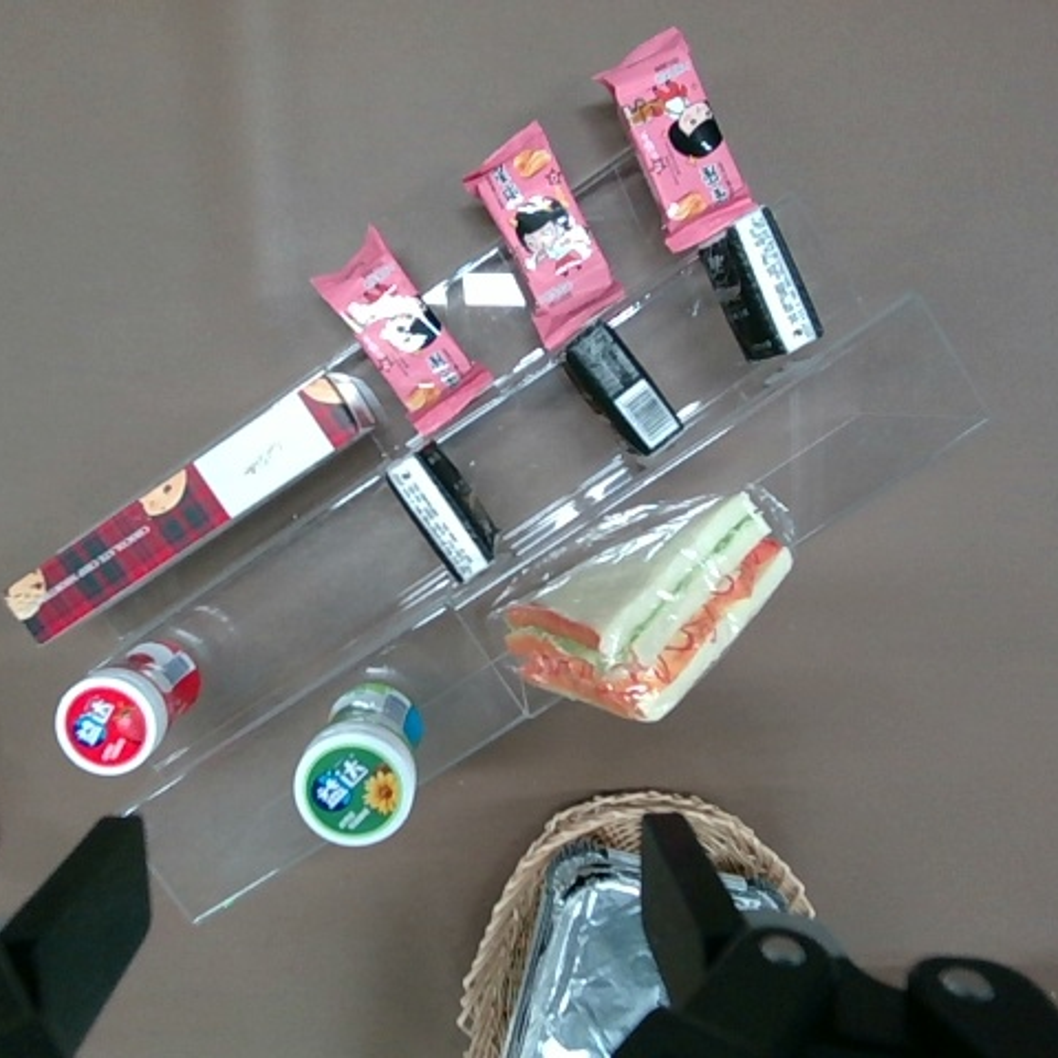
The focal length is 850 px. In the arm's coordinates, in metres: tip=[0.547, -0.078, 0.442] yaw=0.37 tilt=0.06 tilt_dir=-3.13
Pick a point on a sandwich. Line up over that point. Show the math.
Sandwich: at (655, 611)
Where the gripper would land: (474, 568)
Error right in the picture ≈ 0.082 m
Error up in the picture ≈ -0.006 m
Picture right, in the arm's axes = (cos(yaw), sin(yaw)) = (cos(0.37), sin(0.37)) = (0.932, 0.362)
Picture up, in the arm's axes = (-sin(yaw), cos(yaw)) = (-0.362, 0.932)
Move = error right × picture right + error up × picture up = 0.082 × (0.932, 0.362) + (-0.006) × (-0.362, 0.932) = (0.079, 0.024) m
New position = tip + move = (0.547, -0.078) + (0.079, 0.024) = (0.626, -0.054) m
Length of the move = √(0.079² + 0.024²) = 0.083 m
Lined up before moving (within 0.02 m)? 0.083 ≥ 0.02, so no
